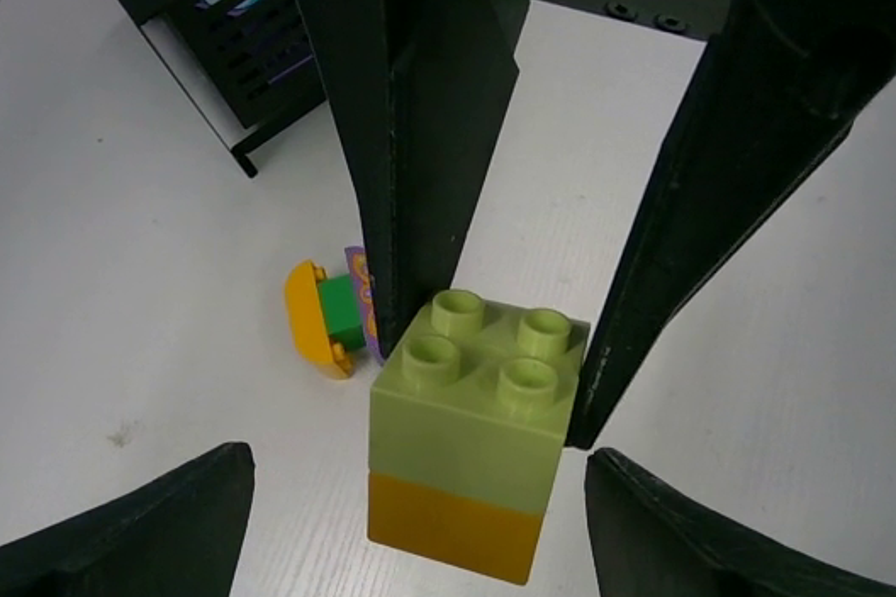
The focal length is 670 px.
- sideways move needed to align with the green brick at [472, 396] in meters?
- right 0.011m
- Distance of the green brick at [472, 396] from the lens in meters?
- ~0.103m
